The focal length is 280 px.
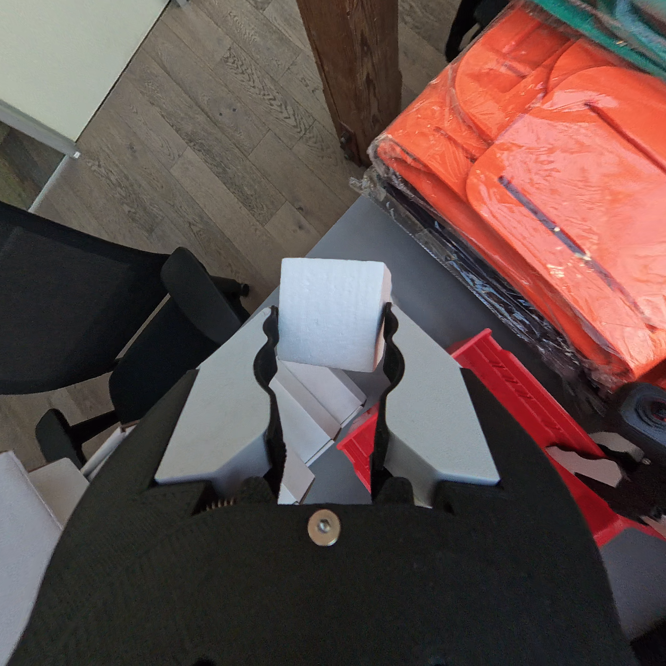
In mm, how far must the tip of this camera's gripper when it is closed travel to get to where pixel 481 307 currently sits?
368

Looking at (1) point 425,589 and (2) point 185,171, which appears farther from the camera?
(2) point 185,171

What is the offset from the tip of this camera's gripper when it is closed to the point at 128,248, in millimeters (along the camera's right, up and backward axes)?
(-440, 167, -448)

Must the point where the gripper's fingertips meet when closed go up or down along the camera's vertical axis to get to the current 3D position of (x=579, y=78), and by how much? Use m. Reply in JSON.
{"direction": "up", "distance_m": 0.205}

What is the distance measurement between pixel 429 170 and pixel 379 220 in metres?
0.181

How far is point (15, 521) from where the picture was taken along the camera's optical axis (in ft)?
0.419

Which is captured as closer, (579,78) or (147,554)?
(147,554)

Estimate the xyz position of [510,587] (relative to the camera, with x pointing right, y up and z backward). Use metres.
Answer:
(0.027, -0.039, -0.043)

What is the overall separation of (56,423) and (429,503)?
95.3 centimetres

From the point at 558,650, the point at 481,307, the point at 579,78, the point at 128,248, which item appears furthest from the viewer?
the point at 128,248

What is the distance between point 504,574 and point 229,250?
148.1 centimetres

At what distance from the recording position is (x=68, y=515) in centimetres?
18.1

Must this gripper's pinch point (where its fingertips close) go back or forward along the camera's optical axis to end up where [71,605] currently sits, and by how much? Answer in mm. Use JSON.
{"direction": "back", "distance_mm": 108}

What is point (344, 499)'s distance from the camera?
1.619 feet

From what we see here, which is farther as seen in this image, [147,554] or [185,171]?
[185,171]

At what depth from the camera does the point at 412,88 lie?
1135mm

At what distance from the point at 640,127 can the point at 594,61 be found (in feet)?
0.234

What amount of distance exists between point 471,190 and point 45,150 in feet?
8.088

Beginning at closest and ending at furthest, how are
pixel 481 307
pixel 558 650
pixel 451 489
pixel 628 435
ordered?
pixel 558 650 < pixel 451 489 < pixel 628 435 < pixel 481 307

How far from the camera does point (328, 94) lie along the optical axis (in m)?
0.911

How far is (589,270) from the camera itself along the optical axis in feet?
0.793

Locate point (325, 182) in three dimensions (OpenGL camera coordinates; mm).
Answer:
(-31, 665, -1237)

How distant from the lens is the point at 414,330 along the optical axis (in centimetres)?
11.1

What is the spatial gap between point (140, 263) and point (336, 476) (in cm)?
61.9

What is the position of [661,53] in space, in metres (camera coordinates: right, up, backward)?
(0.253, 0.215, -0.215)

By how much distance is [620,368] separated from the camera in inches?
10.11

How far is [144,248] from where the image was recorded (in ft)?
4.844
